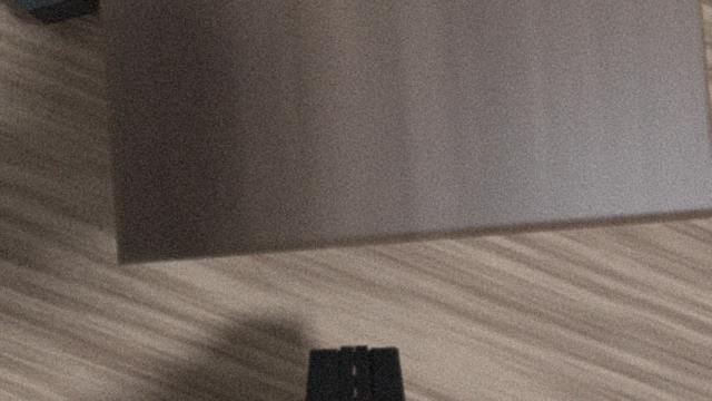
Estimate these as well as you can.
farther from camera: the block at (398, 120) than the spot at pixel (214, 286)?
=> No
distance from camera to the spot at pixel (26, 50)? Give it in inches. Number only.
=> 4.5
Please give distance of the spot at pixel (406, 363) from the block at (398, 120). Give it in inches. Number only.
=> 2.8
Give me the range from the camera to the spot at pixel (120, 22). Give it in inches. Number only.
=> 2.2
What is the depth value of the spot at pixel (433, 346)? Give it in inches. Number only.
=> 4.6
distance from the spot at pixel (26, 50) to the spot at pixel (120, 22)? Give it in inches. Number only.
=> 2.9
